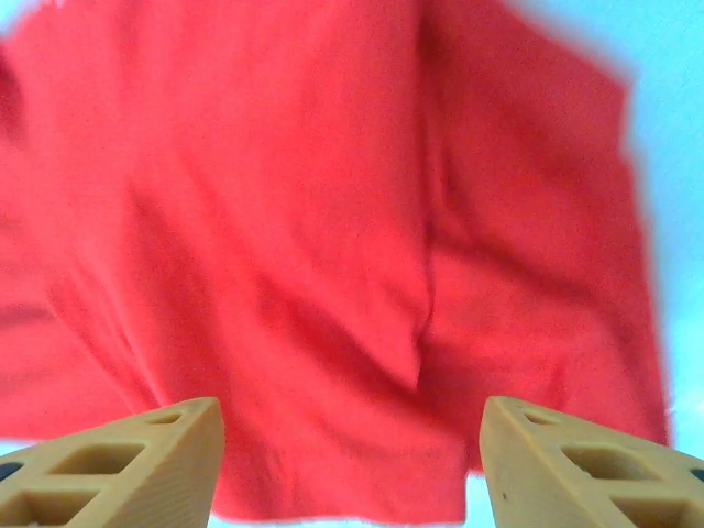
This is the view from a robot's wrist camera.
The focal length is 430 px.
**Let me know the depth of point (23, 76). Answer in inches.**
Approximately 8.3 inches.

**How far does point (281, 389) lie from the point of view of this shot, in inches?**
Approximately 7.3 inches.

**How far does the camera sit from point (459, 134), in inches?**
Approximately 5.7 inches.

